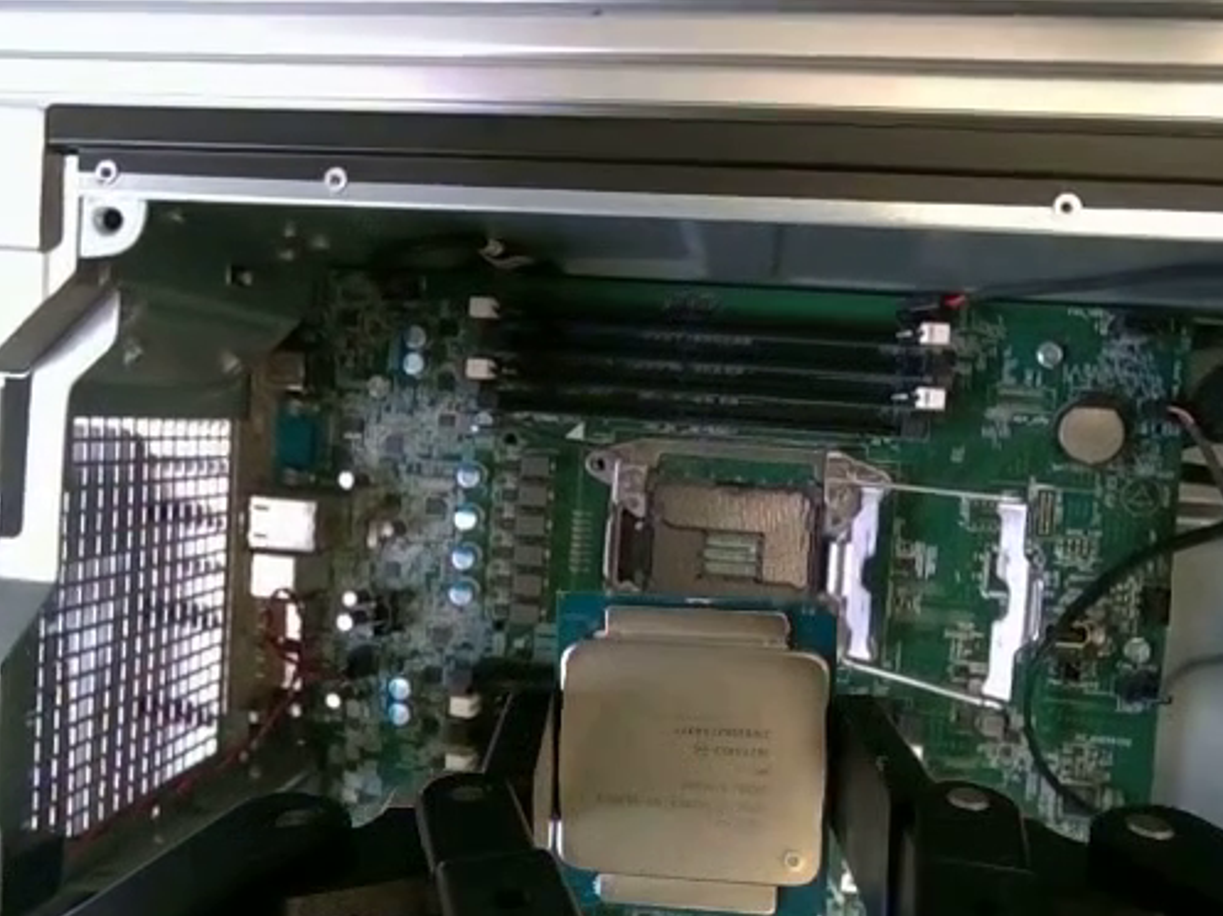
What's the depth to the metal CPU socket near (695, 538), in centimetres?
around 33.2 centimetres
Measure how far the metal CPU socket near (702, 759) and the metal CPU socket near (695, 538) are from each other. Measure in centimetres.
around 19.5 centimetres
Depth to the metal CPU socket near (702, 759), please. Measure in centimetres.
around 13.8 centimetres
